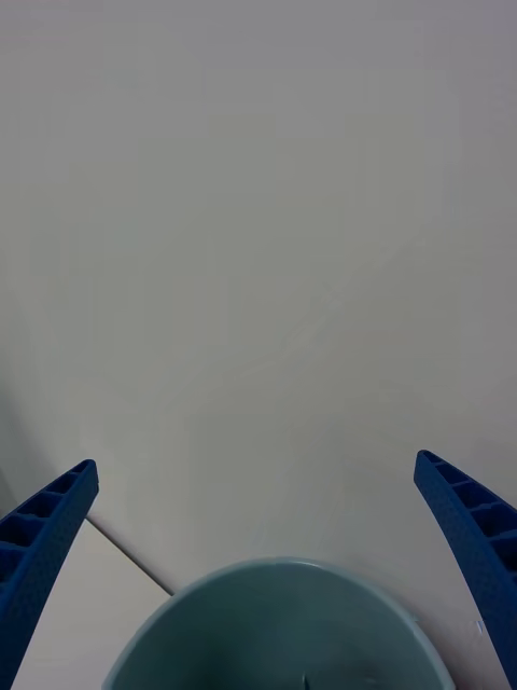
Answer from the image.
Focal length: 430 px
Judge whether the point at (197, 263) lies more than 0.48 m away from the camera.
no

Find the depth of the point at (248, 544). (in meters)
0.345 m

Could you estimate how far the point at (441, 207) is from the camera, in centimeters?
15.9 cm

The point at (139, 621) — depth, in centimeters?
47.9 cm

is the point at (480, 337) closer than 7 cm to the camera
no

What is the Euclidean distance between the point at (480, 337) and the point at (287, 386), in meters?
0.113 m

